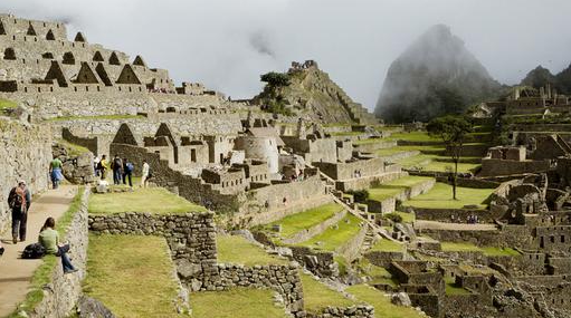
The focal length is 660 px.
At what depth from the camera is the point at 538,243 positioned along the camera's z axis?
1675 inches

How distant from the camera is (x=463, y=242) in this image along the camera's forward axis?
41683 millimetres

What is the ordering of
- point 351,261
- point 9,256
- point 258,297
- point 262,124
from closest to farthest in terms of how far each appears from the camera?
1. point 9,256
2. point 258,297
3. point 351,261
4. point 262,124

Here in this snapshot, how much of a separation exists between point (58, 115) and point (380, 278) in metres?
17.1

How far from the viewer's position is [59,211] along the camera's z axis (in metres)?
12.5

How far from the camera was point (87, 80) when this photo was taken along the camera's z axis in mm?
36485

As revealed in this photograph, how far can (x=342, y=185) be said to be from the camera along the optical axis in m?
45.3

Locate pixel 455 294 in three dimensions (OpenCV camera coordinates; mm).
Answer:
(8213, 6539, 32314)

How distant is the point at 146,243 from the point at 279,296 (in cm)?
266

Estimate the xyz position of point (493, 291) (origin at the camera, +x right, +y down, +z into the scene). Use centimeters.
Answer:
(1049, 671, 3379)

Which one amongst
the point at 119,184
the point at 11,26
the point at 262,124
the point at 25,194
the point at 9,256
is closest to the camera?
the point at 9,256

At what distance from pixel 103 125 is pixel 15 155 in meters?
20.0

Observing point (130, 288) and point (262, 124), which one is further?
point (262, 124)

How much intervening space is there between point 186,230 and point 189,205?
4.80 feet

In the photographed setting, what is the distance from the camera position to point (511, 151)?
194 feet

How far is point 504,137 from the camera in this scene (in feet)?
222

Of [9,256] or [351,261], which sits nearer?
[9,256]

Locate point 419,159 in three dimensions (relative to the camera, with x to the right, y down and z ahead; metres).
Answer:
(14.11, -0.01, 69.88)

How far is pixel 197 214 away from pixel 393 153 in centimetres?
5760

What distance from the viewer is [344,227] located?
34821 mm

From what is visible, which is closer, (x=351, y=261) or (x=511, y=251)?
(x=351, y=261)

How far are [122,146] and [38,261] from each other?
19049 mm

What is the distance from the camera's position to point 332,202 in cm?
3923
